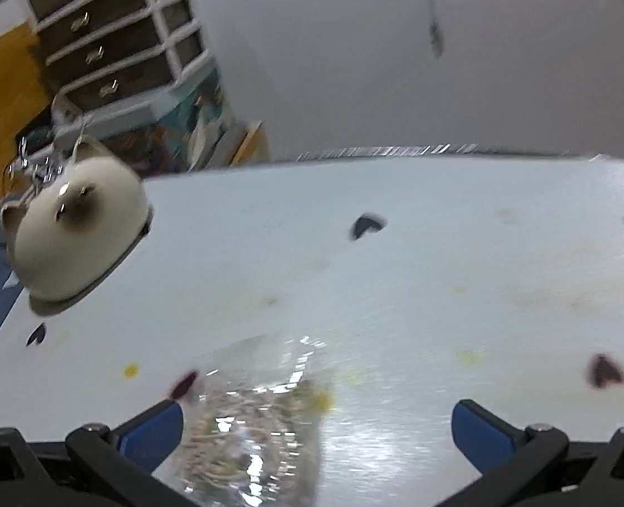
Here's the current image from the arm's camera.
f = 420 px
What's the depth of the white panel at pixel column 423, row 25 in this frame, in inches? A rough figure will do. 33in from the camera.
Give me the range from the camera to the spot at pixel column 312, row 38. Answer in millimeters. Looks like 936mm.
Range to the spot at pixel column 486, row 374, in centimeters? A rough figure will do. 24cm from the camera.
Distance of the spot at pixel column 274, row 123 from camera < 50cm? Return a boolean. False
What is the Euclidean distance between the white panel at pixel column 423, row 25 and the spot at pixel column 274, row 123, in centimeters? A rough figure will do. That's roughly 49cm.
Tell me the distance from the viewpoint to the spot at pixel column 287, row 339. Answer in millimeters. Depth: 300mm.
